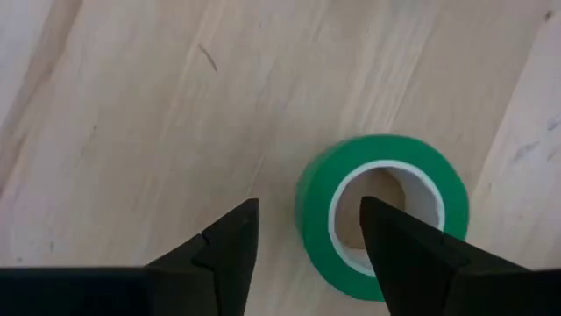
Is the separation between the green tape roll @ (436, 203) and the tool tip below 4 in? Yes
